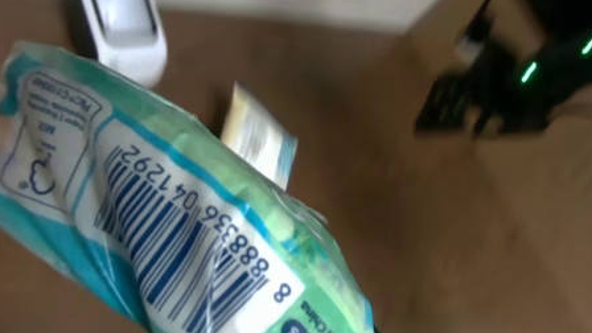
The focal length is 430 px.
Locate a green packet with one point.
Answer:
(163, 229)

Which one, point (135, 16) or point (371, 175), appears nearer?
point (135, 16)

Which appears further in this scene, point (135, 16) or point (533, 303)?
point (533, 303)

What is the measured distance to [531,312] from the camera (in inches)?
32.08

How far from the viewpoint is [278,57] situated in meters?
0.698

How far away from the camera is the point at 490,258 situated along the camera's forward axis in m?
0.811

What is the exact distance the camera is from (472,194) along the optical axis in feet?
2.868

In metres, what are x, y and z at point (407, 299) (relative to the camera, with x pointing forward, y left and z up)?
(0.635, -0.160, -0.191)

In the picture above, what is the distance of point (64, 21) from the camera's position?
489 millimetres

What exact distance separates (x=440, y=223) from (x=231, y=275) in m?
0.754

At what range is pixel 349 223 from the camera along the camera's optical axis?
0.630 m

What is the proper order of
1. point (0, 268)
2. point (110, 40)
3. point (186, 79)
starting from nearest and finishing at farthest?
1. point (0, 268)
2. point (110, 40)
3. point (186, 79)

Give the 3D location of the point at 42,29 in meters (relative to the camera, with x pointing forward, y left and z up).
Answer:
(0.469, 0.291, 0.157)

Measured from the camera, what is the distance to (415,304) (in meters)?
0.641

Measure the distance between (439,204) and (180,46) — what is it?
0.522m

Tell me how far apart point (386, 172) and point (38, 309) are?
1.783 feet

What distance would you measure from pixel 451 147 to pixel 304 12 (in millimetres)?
409

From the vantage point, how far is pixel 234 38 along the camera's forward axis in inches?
25.81
